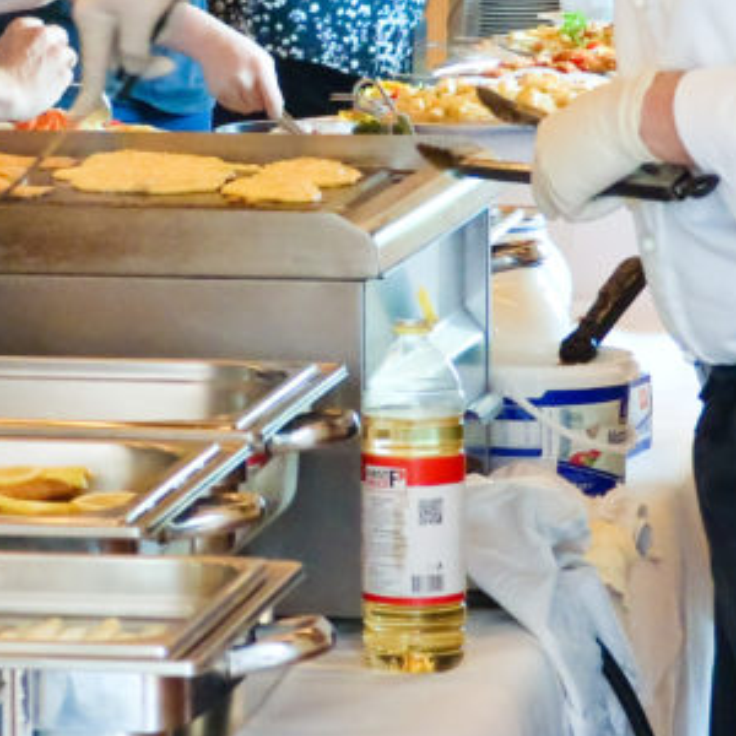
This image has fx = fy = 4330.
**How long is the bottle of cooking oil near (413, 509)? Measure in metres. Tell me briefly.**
The overall length of the bottle of cooking oil near (413, 509) works out to 0.23 metres.

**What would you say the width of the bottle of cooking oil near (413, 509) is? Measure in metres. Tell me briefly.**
Edge to edge, the bottle of cooking oil near (413, 509) spans 0.07 metres.

